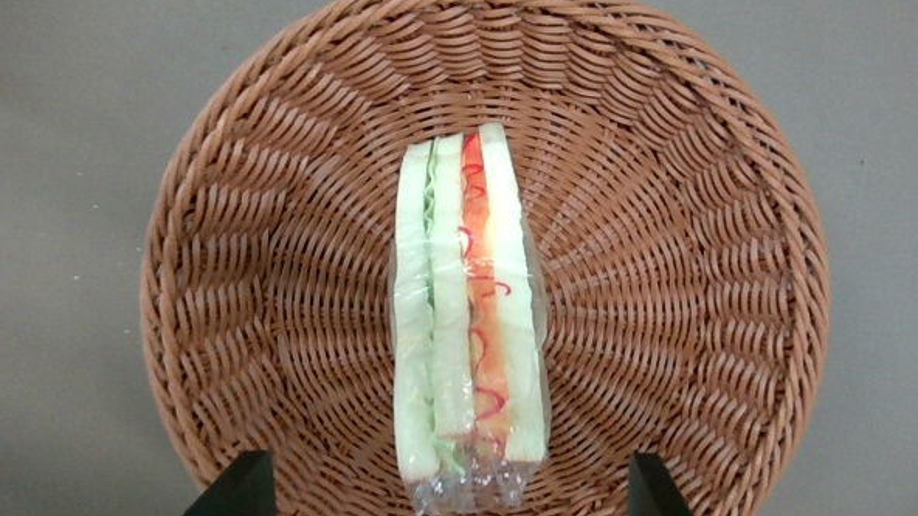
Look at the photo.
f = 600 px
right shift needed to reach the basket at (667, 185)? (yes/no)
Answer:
Yes
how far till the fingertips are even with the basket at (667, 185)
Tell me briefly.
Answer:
Roughly 13.8cm.
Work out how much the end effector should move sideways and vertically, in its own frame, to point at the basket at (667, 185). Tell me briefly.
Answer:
Move 9.3cm to the right and 7.1cm up.
